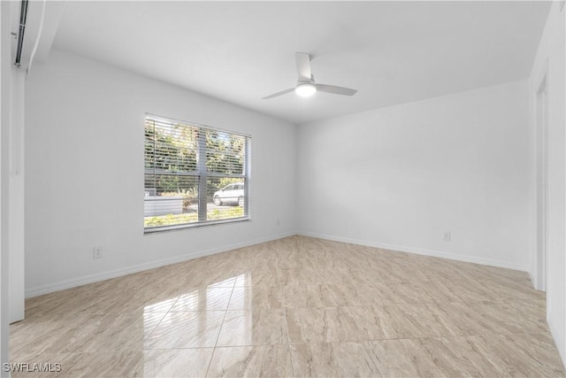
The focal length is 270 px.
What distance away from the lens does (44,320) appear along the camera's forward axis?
212 cm

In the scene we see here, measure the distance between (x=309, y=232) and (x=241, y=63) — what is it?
3717mm

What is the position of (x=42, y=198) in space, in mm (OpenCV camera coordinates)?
(-2334, 94, 2605)

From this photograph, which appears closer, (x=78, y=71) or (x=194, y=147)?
(x=78, y=71)

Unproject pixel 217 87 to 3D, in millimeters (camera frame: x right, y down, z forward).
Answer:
(-899, -1406, 3719)

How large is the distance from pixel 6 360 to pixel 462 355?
219 cm

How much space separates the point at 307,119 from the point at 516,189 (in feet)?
11.5

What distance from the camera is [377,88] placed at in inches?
149

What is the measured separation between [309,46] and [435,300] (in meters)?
2.72

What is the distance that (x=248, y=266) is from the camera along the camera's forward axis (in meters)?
3.64

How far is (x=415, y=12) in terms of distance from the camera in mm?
2158

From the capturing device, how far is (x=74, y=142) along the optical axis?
282 centimetres

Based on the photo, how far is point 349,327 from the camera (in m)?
2.06

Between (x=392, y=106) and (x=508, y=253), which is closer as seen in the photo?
(x=508, y=253)

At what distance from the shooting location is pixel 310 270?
347 cm

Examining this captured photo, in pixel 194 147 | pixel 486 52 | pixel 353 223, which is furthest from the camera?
pixel 353 223

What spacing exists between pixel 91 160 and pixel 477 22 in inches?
155

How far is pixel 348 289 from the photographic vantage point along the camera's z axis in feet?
9.30

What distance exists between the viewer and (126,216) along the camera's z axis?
10.6 feet

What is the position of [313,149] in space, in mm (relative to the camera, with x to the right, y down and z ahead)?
(639, -833, 5633)

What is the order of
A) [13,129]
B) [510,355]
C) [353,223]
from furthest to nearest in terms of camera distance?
[353,223]
[13,129]
[510,355]

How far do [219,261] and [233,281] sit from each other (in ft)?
2.88

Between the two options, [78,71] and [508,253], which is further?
[508,253]
